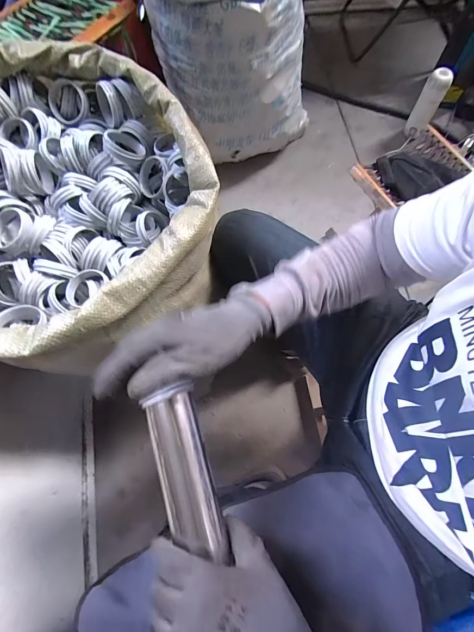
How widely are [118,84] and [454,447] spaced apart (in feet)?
2.034

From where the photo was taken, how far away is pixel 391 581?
0.331 metres

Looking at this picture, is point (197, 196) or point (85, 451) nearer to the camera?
point (197, 196)

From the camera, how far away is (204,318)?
306mm

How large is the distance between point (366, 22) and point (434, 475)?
5.657 feet

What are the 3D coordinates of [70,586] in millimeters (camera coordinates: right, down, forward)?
(-316, 519, 609)

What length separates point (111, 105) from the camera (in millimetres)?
473

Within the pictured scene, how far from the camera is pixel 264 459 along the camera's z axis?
813mm

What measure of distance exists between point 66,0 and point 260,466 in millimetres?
1229

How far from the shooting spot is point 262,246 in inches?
18.88

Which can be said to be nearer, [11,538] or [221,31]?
[11,538]

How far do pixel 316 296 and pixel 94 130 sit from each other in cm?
41.7

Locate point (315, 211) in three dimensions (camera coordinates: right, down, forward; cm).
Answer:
(28.2, -36.8, 106.2)

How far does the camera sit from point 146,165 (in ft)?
1.547

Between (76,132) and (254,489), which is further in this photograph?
(254,489)

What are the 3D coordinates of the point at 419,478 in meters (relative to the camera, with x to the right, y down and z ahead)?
(0.197, 0.174, 0.314)

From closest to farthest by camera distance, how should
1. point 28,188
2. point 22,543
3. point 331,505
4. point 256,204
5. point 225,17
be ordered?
1. point 331,505
2. point 28,188
3. point 22,543
4. point 225,17
5. point 256,204

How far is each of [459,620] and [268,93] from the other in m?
1.154

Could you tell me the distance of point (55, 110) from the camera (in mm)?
491

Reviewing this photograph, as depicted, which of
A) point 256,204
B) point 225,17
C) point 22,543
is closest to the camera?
point 22,543

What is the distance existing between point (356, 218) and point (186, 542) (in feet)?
3.324

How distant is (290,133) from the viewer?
103.6cm

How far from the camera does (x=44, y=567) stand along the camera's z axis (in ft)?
1.847
